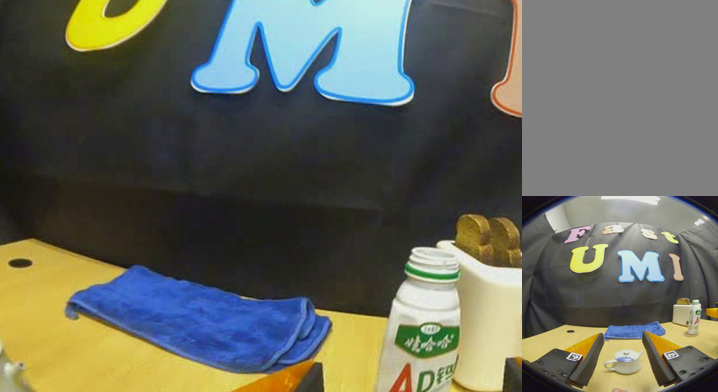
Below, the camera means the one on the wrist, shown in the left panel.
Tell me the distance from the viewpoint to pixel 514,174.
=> 47.5 cm
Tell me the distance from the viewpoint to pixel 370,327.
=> 51.7 cm
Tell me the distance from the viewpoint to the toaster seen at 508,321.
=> 28.2 cm
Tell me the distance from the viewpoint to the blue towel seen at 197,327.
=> 43.6 cm
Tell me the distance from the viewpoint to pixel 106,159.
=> 65.8 cm
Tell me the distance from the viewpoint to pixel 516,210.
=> 48.0 cm
